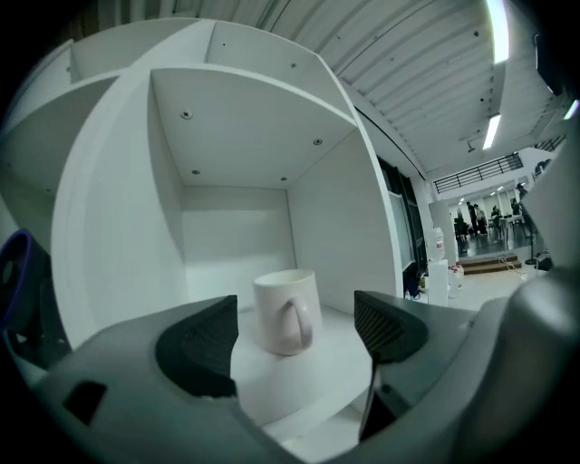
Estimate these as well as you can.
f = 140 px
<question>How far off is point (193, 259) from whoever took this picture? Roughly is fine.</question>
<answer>It's 0.24 metres away.</answer>
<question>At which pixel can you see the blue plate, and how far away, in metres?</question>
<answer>I can't tell, because I don't see any blue plate.</answer>
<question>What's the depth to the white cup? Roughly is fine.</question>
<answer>That's 0.13 metres.</answer>
